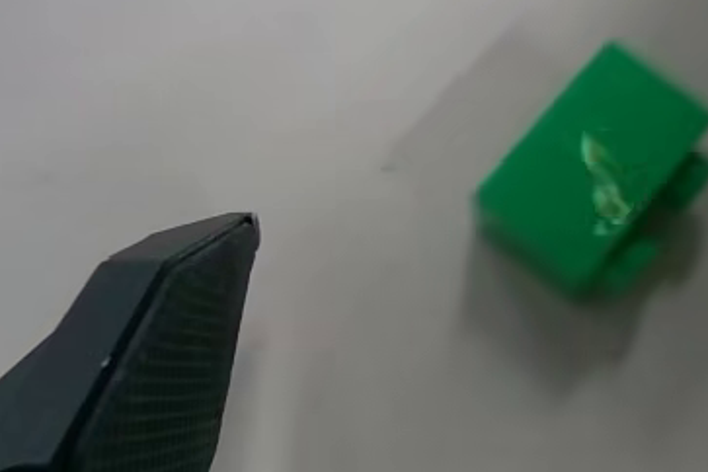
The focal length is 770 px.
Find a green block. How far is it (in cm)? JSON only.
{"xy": [605, 158], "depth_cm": 10.5}
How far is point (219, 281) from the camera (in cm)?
8.6
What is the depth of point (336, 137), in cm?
12.9
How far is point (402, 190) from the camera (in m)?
0.125
